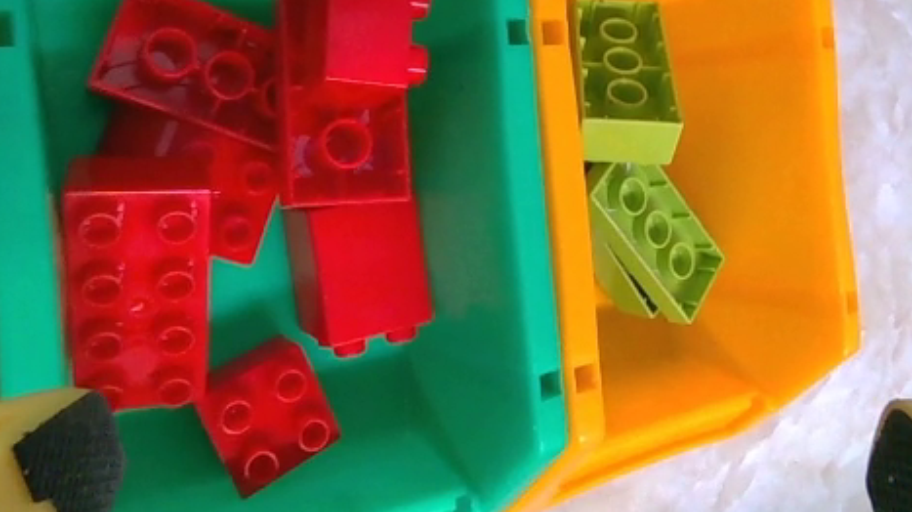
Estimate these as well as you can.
<question>Sliding the small light green lego at (x=625, y=88) straight sideways out of the frame, which way is the shorter trip, left or right?</question>
<answer>Right.</answer>
<question>Would the centre of the photo get closer to the small light green lego at (x=625, y=88) if the small light green lego at (x=625, y=88) were nudged slightly rightward?</question>
<answer>No.</answer>
